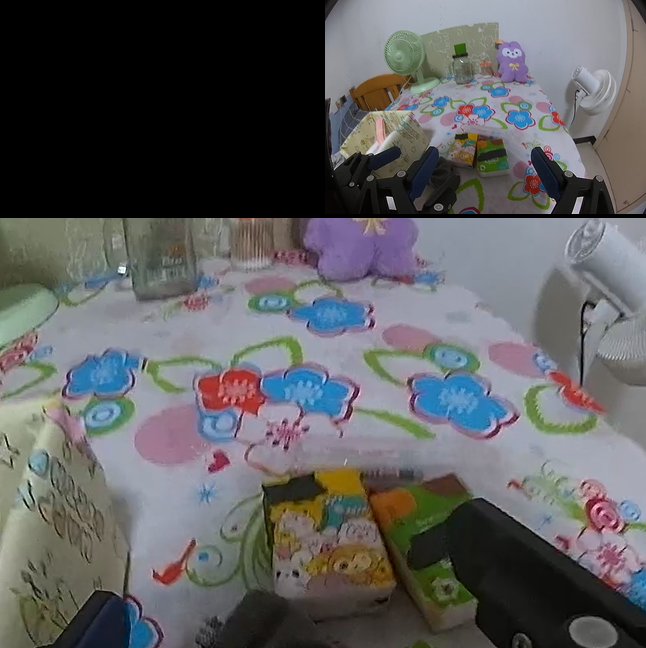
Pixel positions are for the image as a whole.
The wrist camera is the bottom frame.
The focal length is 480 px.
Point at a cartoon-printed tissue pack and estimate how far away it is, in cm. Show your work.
Location: (324, 540)
Edges: (271, 556), (379, 533)
Span in the image = sqrt((379 - 271)**2 + (556 - 533)**2) = 110 px
True span ~ 5.0 cm
Distance from the camera = focal length * true span / span in the image = 480 * 5.0 / 110 = 21.8 cm
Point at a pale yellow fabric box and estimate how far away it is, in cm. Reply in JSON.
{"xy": [53, 510], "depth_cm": 14.2}
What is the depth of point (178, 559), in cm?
23.3
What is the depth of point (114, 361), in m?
0.388
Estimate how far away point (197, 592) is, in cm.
21.8
